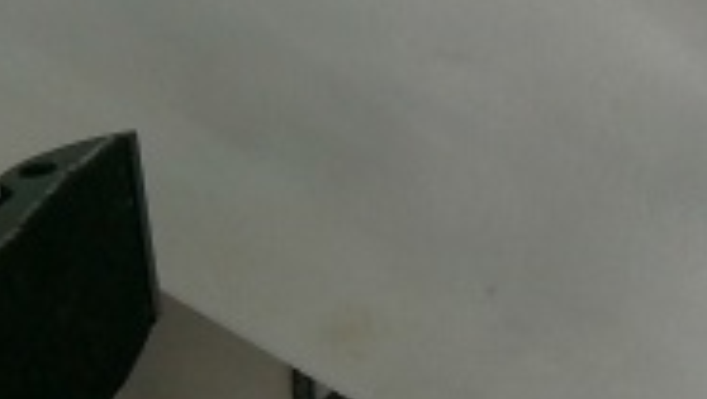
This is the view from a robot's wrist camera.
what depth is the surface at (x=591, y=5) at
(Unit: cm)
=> 12.6 cm.
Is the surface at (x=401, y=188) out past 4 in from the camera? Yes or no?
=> Yes.
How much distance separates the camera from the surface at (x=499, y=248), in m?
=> 0.140 m.
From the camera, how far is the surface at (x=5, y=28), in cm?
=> 13.6 cm.
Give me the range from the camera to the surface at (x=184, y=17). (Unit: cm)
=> 13.3 cm.
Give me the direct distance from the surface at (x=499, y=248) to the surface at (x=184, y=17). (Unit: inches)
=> 2.5 in.
